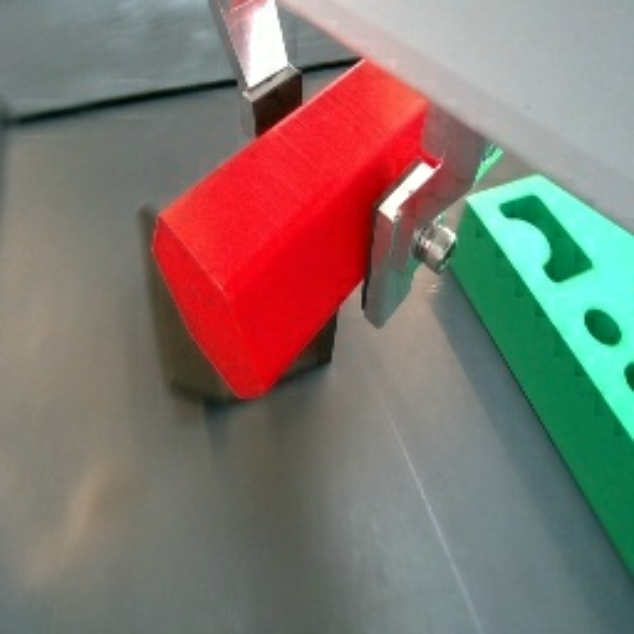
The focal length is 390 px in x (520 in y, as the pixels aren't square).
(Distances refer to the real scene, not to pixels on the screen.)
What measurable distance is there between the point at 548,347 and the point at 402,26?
224 millimetres

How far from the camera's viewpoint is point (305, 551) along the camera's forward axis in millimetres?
214

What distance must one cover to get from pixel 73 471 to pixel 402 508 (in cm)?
19.5

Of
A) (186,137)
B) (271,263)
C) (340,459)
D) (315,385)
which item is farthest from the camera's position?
(186,137)

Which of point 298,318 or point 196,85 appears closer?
point 298,318

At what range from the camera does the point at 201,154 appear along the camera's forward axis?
36.9 cm

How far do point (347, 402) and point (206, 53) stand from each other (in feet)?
1.08

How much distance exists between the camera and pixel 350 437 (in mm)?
246

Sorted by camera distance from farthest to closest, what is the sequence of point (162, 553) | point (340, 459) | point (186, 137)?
1. point (186, 137)
2. point (340, 459)
3. point (162, 553)

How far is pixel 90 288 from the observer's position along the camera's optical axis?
28.9 cm

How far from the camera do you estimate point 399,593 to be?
0.21 metres

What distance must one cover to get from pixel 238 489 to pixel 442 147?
18.1 cm

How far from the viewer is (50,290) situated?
285 millimetres

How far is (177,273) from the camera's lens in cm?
12.4

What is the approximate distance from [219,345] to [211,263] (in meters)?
0.03

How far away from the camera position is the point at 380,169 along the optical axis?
131 millimetres

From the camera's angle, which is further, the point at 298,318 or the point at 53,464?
the point at 53,464

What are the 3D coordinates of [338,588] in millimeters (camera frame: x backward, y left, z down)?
(-206, -15, 109)

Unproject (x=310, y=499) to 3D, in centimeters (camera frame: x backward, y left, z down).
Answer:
(-22.7, -0.1, 8.0)

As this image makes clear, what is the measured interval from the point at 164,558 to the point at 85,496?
56 mm

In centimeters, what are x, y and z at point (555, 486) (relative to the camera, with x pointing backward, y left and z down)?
(-23.8, -15.3, 7.9)

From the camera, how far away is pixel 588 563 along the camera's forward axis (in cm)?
21.8
